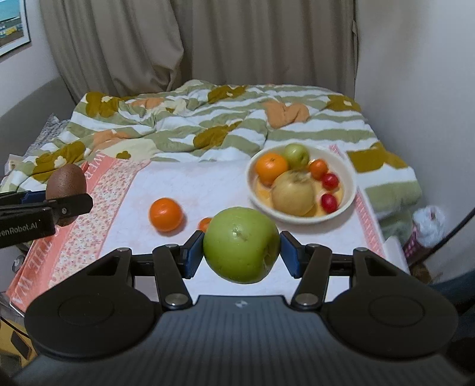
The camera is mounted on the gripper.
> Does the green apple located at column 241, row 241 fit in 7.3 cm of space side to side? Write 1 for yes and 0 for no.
1
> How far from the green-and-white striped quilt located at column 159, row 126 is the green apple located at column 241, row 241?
Roughly 101.4 cm.
